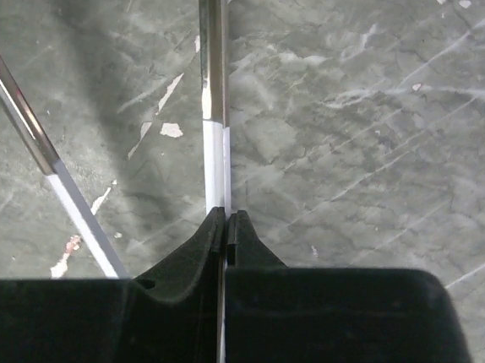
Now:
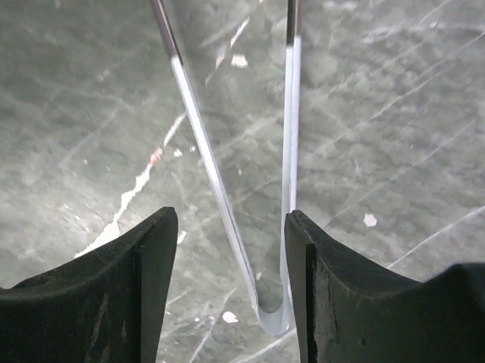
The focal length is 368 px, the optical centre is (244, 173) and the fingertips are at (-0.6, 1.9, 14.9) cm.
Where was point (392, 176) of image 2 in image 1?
[352, 260]
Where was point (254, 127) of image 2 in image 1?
[193, 211]
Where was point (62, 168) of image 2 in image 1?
out of view
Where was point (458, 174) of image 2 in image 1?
[424, 256]
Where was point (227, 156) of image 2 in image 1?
[162, 243]
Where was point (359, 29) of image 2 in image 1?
[326, 90]
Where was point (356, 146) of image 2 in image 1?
[313, 229]
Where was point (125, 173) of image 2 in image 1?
[36, 263]
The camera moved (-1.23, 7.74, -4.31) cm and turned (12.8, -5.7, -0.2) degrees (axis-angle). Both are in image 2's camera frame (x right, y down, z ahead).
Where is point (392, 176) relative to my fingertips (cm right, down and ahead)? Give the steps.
Same point in image 1: (352, 260)
Lens distortion: small
With the camera's turn undone = (352, 260) rotated by (-12.8, 5.7, 0.2) degrees = (404, 359)
Shift in y = 359 - 176 = 183 px
Pixels from centre = 359 - 173 = 186 px
Depth = (focal length × move down - pixels from centre × move ahead) / shift = (368 × 7.74 - 186 × (-4.31)) / 183 = (2848.32 - (-801.66)) / 183 = 3649.98 / 183 = 19.9 cm
Right of the camera = (x - centre x) × depth / focal length = (392 - 244) × 19.9 / 368 = 8.0 cm
Down from the camera = (y - centre y) × depth / focal length = (176 - 173) × 19.9 / 368 = 0.2 cm
Offset = (right, down, depth) - fingertips = (8.0, 0.2, 19.9) - (-0.6, 1.9, 14.9) = (8.6, -1.7, 5.0) cm
Would closing now pinch that exact spot? no
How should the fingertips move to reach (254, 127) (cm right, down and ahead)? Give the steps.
Same point in image 1: (193, 211)
Lens distortion: small
With the camera's turn undone = (193, 211) rotated by (-12.8, 5.7, 0.2) degrees = (228, 297)
Shift in y = 297 - 127 = 170 px
Pixels from centre = 297 - 173 = 124 px
Depth = (focal length × move down - pixels from centre × move ahead) / shift = (368 × 7.74 - 124 × (-4.31)) / 170 = (2848.32 - (-534.44)) / 170 = 3382.76 / 170 = 19.9 cm
Right of the camera = (x - centre x) × depth / focal length = (254 - 244) × 19.9 / 368 = 0.5 cm
Down from the camera = (y - centre y) × depth / focal length = (127 - 173) × 19.9 / 368 = -2.5 cm
Offset = (right, down, depth) - fingertips = (0.5, -2.5, 19.9) - (-0.6, 1.9, 14.9) = (1.1, -4.4, 5.0) cm
Would closing now pinch that exact spot? no
